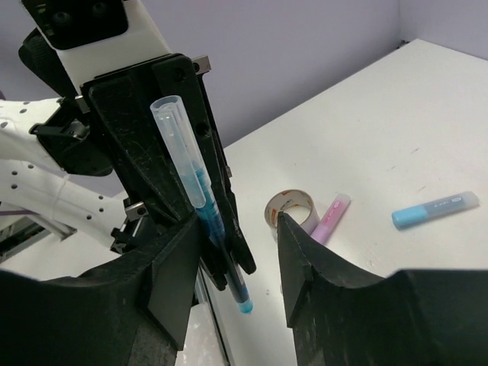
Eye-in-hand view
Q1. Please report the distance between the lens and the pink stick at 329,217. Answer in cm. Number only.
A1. 49.0

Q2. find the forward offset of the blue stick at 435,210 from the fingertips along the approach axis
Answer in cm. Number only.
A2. 16.8

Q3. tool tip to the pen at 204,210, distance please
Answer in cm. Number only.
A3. 2.1

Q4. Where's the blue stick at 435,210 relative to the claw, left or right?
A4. right

